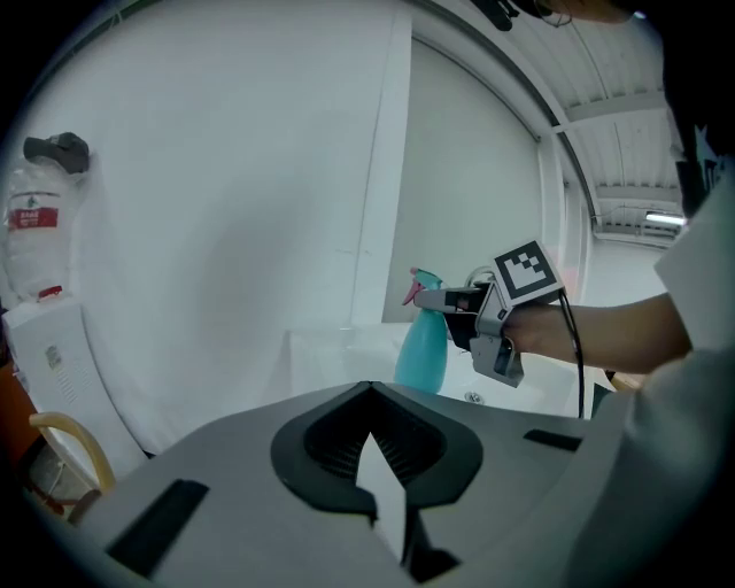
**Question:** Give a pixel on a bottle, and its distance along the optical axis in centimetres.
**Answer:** (424, 346), 25cm

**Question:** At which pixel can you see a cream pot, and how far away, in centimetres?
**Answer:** Not visible.

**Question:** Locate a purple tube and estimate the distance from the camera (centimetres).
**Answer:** No purple tube in this image.

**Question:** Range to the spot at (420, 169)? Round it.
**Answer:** 61cm.

